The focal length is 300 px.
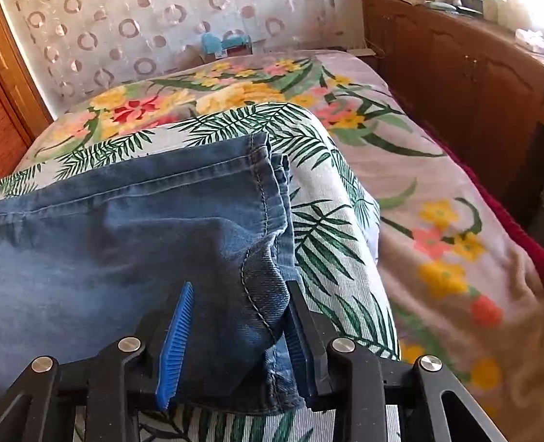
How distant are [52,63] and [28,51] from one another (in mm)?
255

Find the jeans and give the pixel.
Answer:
(102, 241)

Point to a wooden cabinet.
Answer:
(494, 96)

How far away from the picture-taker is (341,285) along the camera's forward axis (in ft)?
0.612

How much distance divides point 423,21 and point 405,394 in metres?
1.646

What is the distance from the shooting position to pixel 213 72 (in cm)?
118.0

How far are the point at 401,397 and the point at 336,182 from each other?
0.192m

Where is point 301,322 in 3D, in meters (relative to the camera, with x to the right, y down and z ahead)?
(0.010, 0.031, 0.091)

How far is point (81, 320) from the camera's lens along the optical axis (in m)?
0.149

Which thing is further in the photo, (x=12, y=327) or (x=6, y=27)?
(x=6, y=27)

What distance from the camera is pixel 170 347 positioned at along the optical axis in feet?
0.243

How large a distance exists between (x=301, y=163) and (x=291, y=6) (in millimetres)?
1934

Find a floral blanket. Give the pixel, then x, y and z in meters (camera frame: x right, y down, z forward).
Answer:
(451,232), at (0.330, 0.021, 0.488)

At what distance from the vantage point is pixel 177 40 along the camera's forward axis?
1742 millimetres

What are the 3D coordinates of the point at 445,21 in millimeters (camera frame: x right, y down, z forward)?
(803, -862, 970)

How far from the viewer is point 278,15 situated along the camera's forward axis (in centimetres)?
167.8

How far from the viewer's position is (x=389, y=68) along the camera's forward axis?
1.636 m

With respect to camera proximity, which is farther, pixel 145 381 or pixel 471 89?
pixel 471 89

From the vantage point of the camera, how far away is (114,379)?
5.9cm
